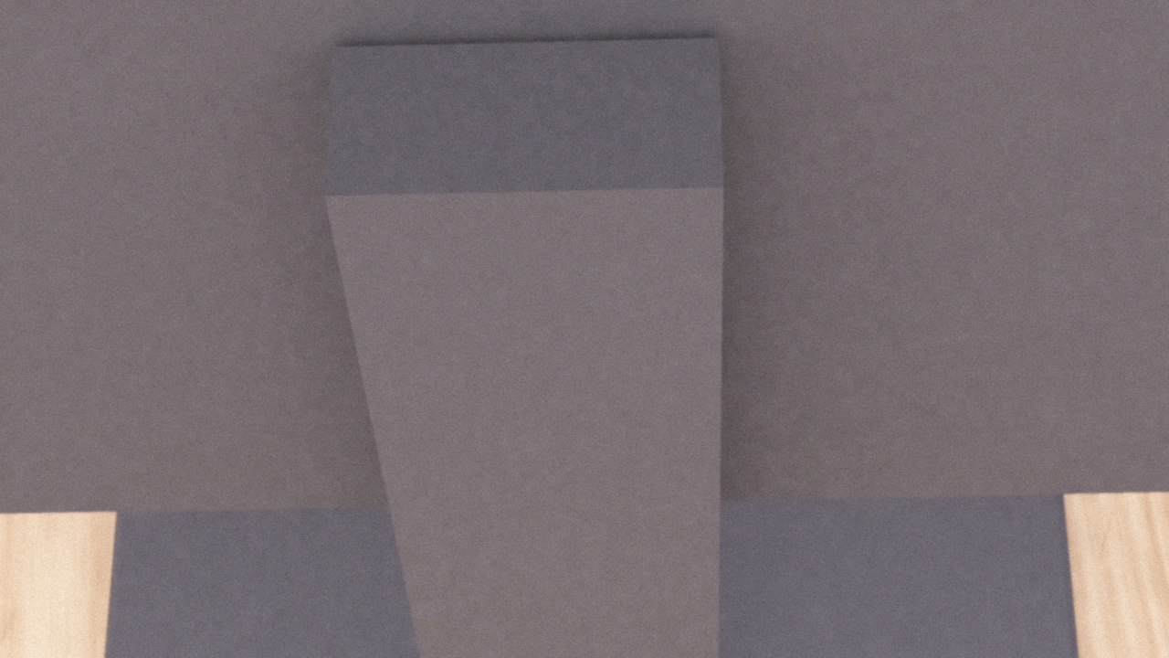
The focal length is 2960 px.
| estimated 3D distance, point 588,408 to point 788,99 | 6 cm |
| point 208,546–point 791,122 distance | 28 cm |
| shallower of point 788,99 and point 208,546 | point 788,99 |
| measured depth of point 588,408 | 46 cm |
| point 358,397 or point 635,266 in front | point 635,266 |
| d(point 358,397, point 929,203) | 11 cm |
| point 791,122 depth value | 44 cm |
